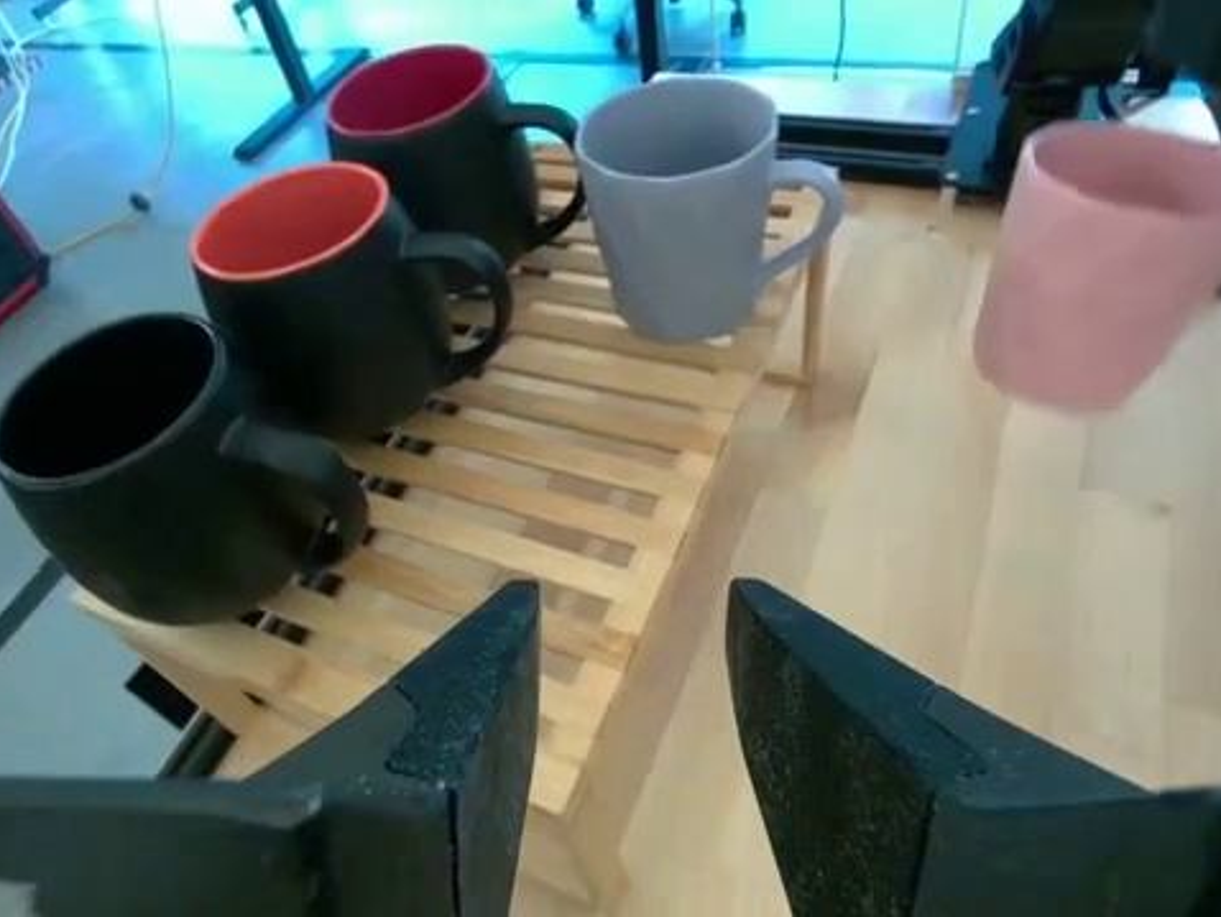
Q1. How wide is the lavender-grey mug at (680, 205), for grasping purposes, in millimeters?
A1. 96

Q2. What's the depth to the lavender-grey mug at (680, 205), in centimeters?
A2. 34.5

